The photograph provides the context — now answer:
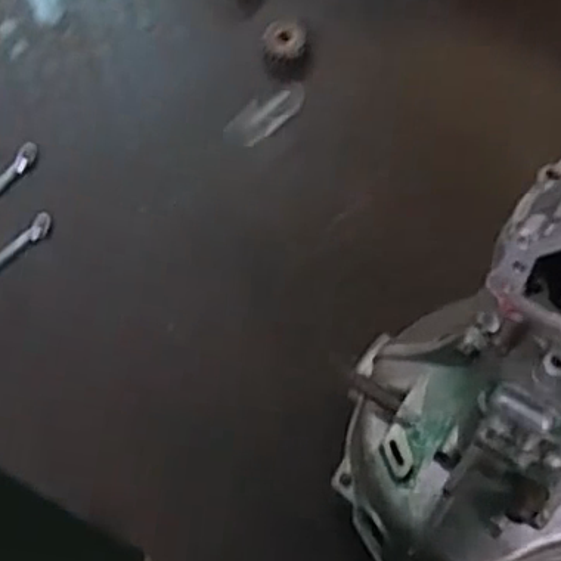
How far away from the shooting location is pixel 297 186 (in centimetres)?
82.2

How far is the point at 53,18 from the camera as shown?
2.863 ft

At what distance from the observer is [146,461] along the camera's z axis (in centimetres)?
73.3

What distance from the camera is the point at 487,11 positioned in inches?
39.09

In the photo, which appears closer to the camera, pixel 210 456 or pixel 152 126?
pixel 210 456

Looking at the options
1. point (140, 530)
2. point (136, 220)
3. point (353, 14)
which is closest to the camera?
point (140, 530)

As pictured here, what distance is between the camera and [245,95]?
85.3cm

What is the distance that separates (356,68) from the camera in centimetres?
101.0

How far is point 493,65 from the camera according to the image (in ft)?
3.305

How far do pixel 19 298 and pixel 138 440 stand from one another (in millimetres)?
174

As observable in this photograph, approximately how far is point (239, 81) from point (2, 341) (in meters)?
0.345

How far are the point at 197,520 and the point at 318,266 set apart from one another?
254 millimetres

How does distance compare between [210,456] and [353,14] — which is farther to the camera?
[353,14]

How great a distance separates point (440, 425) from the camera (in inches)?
23.95

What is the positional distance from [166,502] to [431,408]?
25.1 centimetres

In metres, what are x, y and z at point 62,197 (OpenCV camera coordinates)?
(-0.210, -0.080, 0.808)

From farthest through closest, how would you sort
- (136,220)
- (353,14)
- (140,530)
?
(353,14), (136,220), (140,530)

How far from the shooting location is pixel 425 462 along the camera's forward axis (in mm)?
599

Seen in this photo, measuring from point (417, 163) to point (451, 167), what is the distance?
0.041 m

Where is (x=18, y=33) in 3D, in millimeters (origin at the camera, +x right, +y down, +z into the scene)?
(-269, -253, 865)

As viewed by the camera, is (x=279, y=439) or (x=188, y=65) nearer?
(x=279, y=439)

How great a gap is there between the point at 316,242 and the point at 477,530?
0.321 m

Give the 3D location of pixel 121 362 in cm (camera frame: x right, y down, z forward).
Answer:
(-14.6, 7.5, 76.8)
